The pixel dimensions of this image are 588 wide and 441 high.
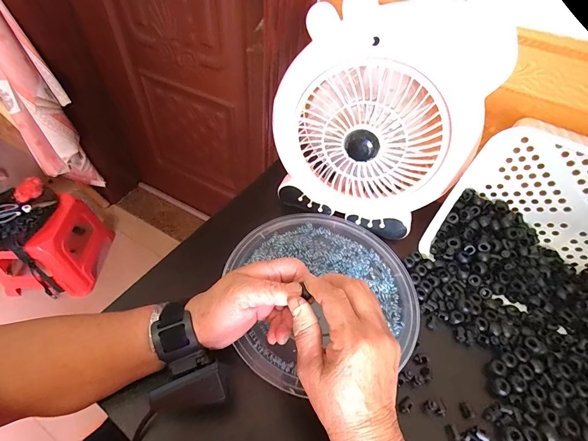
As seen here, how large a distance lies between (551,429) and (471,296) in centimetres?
14.3

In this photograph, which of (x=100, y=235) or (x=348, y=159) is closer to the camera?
(x=348, y=159)

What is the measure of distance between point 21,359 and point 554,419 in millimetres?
505

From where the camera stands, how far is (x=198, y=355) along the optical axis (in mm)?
279

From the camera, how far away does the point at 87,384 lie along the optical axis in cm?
26.3

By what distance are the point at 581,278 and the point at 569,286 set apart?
0.026 m

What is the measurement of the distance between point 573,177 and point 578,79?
0.383 feet

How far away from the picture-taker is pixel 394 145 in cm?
36.4

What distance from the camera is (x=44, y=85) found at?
0.939 m

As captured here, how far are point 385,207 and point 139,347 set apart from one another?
33.5 centimetres

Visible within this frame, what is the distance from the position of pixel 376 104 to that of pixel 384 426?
306 millimetres

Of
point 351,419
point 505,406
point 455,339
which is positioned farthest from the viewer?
point 455,339

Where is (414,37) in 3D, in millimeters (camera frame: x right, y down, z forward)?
(123, -188, 315)

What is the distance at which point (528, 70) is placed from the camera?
0.366 meters

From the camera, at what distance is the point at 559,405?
328 mm

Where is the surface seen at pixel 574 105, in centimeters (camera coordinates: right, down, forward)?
(32.5, -13.4, 36.4)

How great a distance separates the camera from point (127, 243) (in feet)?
4.437

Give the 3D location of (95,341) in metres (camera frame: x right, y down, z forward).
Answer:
(-0.176, 0.107, 0.263)

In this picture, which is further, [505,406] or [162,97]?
[162,97]

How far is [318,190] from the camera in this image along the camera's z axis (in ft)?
1.497

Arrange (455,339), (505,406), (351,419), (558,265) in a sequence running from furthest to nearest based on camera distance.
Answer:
(558,265), (455,339), (505,406), (351,419)

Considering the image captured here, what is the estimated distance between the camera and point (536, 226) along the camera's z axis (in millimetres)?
442
